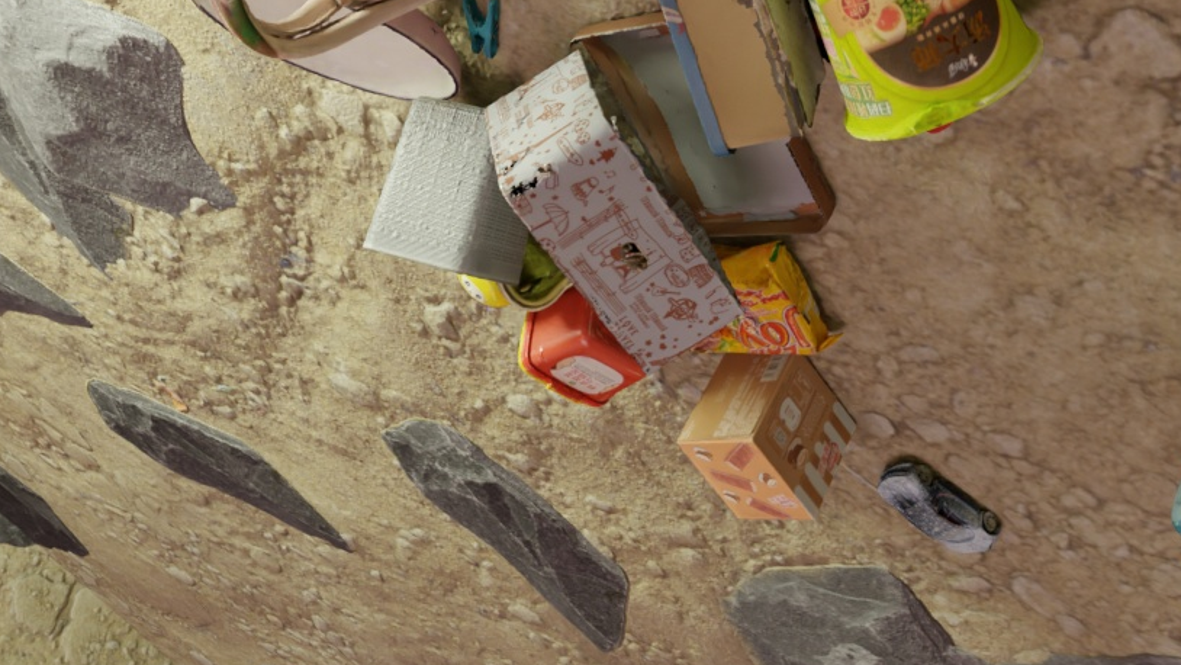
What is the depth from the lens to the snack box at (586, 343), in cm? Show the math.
Edge pixels: (530, 312), (605, 403)
Actual span across the line of sight: about 9.3 cm
Apparent span = sqrt((605 - 530)^2 + (403 - 312)^2) = 118 px
Focal length: about 1330 px
Distance from the camera = focal length * actual span / apparent span = 1330 * 9.3 / 118 = 104.8 cm
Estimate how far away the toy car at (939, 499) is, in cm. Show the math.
Edge pixels: (884, 468), (991, 547)
Actual span across the line of sight: about 10.4 cm
Apparent span = sqrt((991 - 884)^2 + (547 - 468)^2) = 133 px
Distance from the camera = focal length * actual span / apparent span = 1330 * 10.4 / 133 = 104.0 cm
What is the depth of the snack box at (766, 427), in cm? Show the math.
Edge pixels: (676, 439), (852, 439)
Actual span across the line of sight: about 13.5 cm
Apparent span = 852 - 676 = 176 px
Distance from the camera = focal length * actual span / apparent span = 1330 * 13.5 / 176 = 102.0 cm
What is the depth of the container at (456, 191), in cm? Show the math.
Edge pixels: (479, 107), (435, 267)
Actual span across the line of sight: about 11.8 cm
Apparent span = sqrt((479 - 435)^2 + (267 - 107)^2) = 166 px
Distance from the camera = focal length * actual span / apparent span = 1330 * 11.8 / 166 = 94.5 cm
